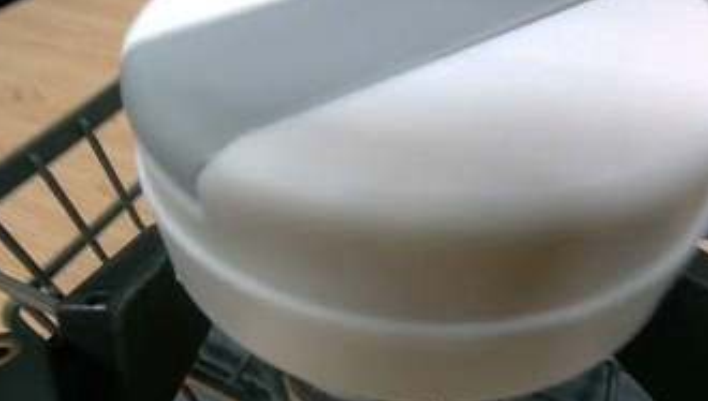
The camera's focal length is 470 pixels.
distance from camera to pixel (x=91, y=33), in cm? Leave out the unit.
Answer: 41
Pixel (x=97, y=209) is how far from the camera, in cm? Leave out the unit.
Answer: 26
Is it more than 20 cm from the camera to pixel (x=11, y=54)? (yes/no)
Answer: Yes.
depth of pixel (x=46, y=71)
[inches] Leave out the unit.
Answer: 14
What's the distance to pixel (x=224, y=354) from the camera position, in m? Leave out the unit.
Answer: 0.19
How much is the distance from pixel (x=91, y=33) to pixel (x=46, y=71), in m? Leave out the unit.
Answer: 0.06
